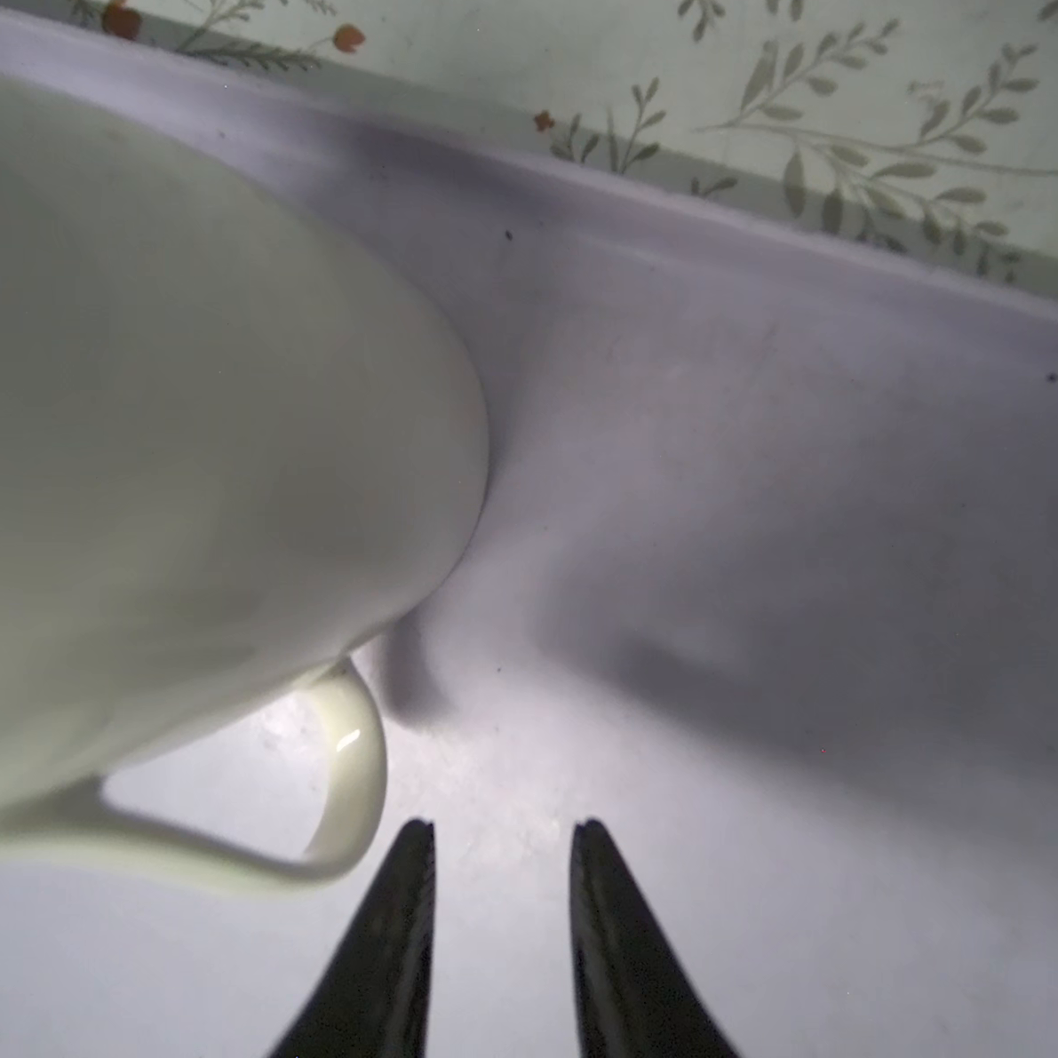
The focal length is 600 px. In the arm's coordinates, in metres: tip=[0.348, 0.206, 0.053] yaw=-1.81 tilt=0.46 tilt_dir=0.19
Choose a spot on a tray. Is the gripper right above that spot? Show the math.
Tray: at (910, 604)
Going straight down, the gripper lands at: (534, 742)
Offset right in the image ~ 0.074 m
Offset up in the image ~ 0.033 m
Image right, in the arm's axes = (cos(yaw), sin(yaw)) = (cos(-1.81), sin(-1.81)) = (-0.237, -0.972)
Image up, in the arm's axes = (-sin(yaw), cos(yaw)) = (0.972, -0.237)
Move = offset right * image right + offset up * image up = 0.074 * (-0.237, -0.972) + 0.033 * (0.972, -0.237) = (0.015, -0.080) m
Target = tip + move = (0.348, 0.206) + (0.015, -0.080) = (0.363, 0.126) m
Length of the move = sqrt(0.015**2 + (-0.080)**2) = 0.081 m
Lined up (within 0.02 m)? 0.081 >= 0.02, so no
